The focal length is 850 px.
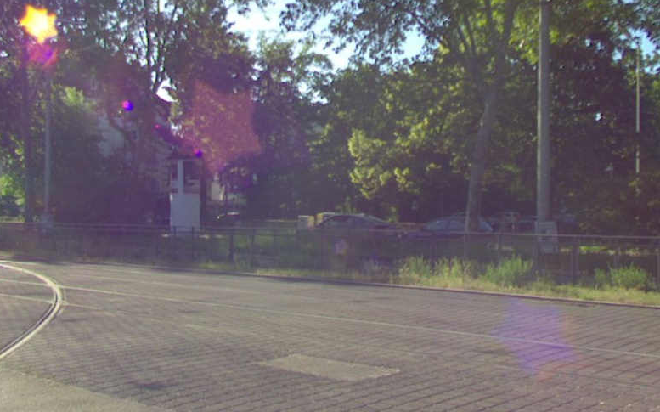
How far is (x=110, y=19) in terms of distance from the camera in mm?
40804

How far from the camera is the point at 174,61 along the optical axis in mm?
35919

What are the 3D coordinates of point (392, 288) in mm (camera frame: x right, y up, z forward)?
(1064, -1373, 14781)

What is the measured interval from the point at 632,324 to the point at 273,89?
54944 millimetres

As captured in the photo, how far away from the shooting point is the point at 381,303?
12.2 metres

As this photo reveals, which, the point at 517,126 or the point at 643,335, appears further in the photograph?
the point at 517,126

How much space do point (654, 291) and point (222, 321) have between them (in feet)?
22.2

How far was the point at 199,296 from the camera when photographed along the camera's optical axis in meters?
13.3

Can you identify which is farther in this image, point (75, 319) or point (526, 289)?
point (526, 289)

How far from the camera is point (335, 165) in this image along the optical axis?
190 ft

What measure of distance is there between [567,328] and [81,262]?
14608 mm

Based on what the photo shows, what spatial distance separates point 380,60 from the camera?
30678 millimetres

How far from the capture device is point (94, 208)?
3911 centimetres

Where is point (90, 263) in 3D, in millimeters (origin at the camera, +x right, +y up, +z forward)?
(-6016, -1415, 20847)

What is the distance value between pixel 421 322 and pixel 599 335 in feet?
6.57

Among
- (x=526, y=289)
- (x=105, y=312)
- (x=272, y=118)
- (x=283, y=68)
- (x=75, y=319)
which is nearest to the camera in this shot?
(x=75, y=319)

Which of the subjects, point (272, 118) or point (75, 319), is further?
point (272, 118)

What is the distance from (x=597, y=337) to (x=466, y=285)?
5332 millimetres

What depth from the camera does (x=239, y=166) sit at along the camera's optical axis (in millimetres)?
62645

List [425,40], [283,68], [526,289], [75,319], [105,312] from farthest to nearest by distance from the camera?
1. [283,68]
2. [425,40]
3. [526,289]
4. [105,312]
5. [75,319]

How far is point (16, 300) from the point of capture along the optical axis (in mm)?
12371

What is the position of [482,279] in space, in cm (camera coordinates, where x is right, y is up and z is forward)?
(268, -125, 1531)

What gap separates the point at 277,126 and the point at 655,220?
39.7 m
